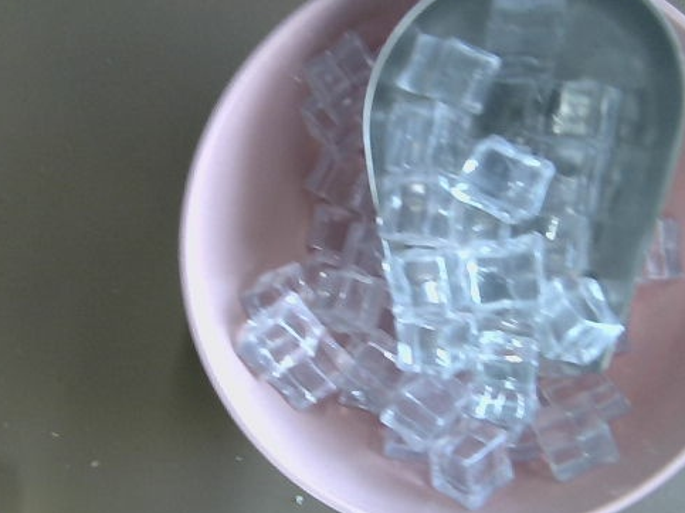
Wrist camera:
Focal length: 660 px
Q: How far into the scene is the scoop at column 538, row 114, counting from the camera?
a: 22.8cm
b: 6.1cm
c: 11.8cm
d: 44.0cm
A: a: 22.8cm
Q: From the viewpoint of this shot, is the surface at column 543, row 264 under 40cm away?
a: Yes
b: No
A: a: Yes
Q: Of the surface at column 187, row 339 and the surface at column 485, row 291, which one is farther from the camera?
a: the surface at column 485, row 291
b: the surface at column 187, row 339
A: b: the surface at column 187, row 339
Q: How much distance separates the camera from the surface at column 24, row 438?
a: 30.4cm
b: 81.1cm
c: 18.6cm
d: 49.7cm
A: a: 30.4cm
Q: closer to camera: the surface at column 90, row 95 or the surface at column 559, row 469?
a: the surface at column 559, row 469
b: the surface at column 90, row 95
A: a: the surface at column 559, row 469
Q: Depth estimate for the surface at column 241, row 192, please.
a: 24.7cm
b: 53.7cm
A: a: 24.7cm
